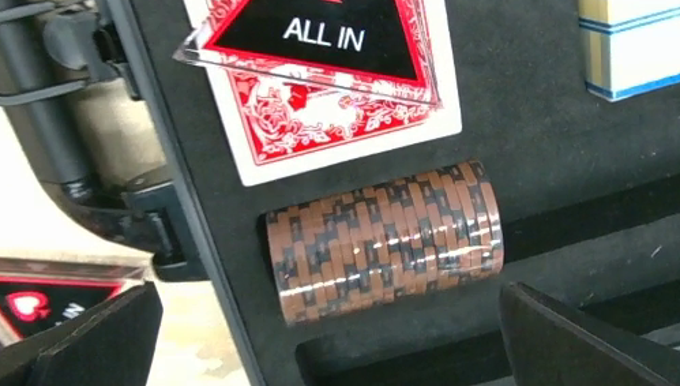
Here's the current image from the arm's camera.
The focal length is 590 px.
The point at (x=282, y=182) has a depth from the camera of eighteen centimetres.
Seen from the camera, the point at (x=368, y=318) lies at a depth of twenty-one centimetres.
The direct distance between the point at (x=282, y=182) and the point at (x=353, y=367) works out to ten centimetres.
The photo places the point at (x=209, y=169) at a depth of seventeen centimetres.
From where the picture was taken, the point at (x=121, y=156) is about twenty-two centimetres away.
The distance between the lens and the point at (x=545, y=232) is twenty-one centimetres.
